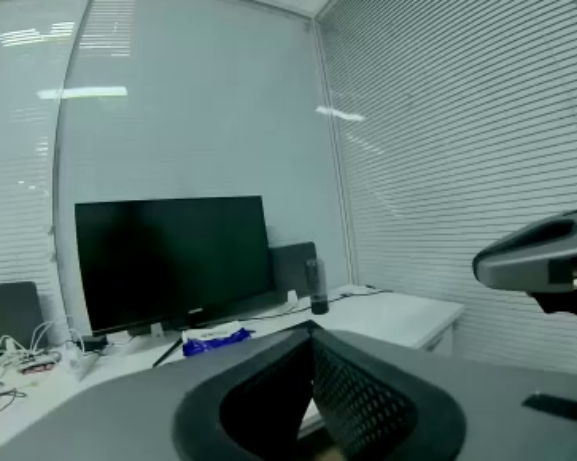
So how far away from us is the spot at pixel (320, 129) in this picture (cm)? Approximately 117.4cm
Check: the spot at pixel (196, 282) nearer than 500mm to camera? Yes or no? No
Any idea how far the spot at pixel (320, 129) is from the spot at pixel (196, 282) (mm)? Approximately 936mm
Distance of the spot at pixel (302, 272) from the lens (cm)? Approximately 103.8cm
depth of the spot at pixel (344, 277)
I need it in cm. Approximately 120.3cm
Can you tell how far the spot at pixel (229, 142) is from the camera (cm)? Approximately 97.9cm
